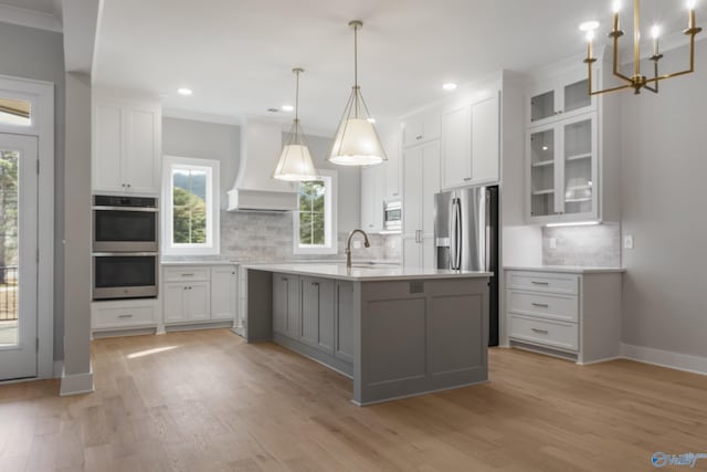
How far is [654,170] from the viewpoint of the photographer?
14.2 ft

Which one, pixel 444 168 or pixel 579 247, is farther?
pixel 444 168

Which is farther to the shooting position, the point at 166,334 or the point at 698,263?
the point at 166,334

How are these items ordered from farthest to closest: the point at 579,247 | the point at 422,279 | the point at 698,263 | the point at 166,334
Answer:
the point at 166,334
the point at 579,247
the point at 698,263
the point at 422,279

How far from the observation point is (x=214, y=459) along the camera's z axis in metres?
2.32

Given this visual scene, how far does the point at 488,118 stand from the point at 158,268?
4.14m

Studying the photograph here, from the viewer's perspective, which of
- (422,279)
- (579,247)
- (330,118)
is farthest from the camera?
(330,118)

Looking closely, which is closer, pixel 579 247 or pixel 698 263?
pixel 698 263

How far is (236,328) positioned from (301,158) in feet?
8.74

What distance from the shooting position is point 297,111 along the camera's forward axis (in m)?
6.42

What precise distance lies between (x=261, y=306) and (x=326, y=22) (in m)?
3.03

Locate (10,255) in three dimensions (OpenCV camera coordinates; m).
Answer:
(-2.63, 0.15, 3.70)

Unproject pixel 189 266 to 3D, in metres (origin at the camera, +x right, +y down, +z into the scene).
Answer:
(-2.03, 0.38, 5.97)

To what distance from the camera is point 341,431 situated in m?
2.67

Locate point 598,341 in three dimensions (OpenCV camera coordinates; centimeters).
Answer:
(221, 95, 436)

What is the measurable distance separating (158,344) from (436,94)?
4.22 meters

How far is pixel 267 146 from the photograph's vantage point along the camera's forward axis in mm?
6664

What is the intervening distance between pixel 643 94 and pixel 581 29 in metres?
0.98

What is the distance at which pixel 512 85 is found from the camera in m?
5.11

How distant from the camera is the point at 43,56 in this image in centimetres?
385

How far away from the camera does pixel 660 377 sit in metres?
3.81

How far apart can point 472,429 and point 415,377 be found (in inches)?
26.5

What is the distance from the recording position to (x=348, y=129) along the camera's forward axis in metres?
3.68
